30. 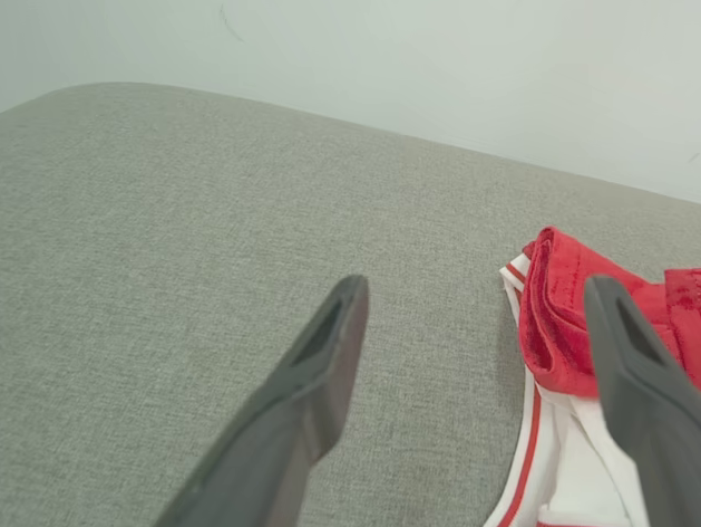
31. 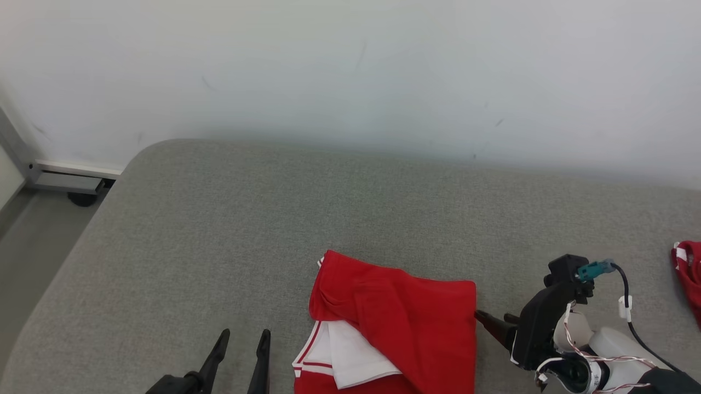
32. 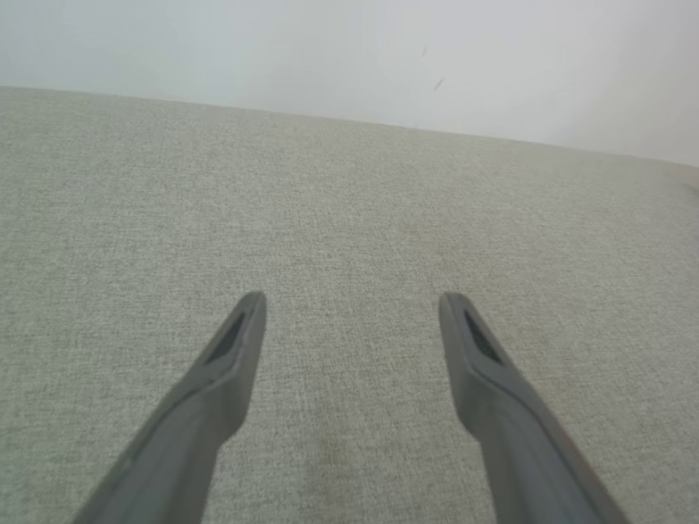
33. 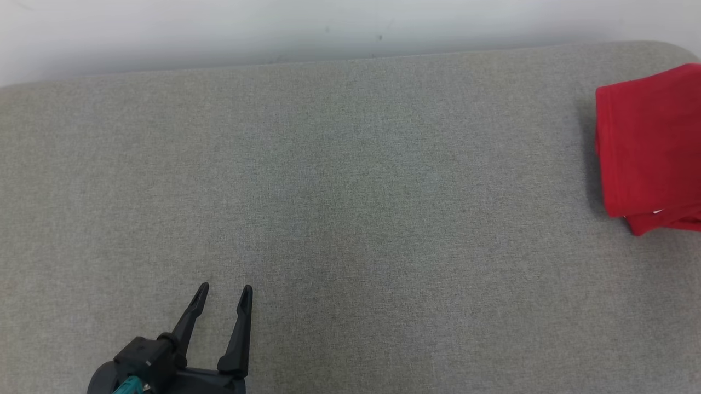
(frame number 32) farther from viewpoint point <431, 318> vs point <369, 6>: Point <369, 6>
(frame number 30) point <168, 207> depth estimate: 327 mm
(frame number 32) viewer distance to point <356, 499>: 143 mm
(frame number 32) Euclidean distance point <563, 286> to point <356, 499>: 168 mm
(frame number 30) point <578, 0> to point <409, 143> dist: 268 mm
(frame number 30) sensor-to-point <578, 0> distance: 522 mm
